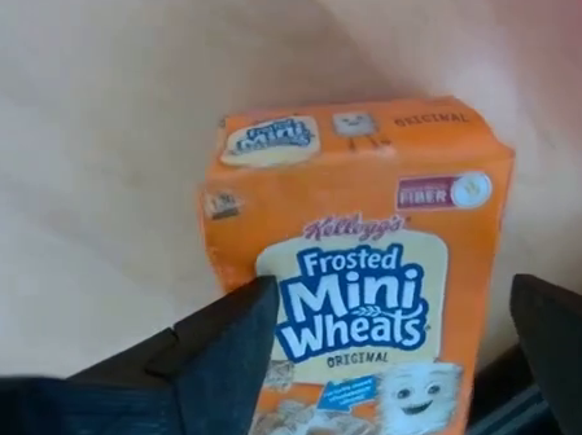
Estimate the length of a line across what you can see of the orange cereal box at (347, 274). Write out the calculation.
True size: about 6.2 cm
Edges: (217, 276), (488, 272)
Apparent size = sqrt((488 - 217)^2 + (276 - 272)^2) = 271 px
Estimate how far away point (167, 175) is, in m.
0.115
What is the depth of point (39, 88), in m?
0.101
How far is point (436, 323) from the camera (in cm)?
10.3
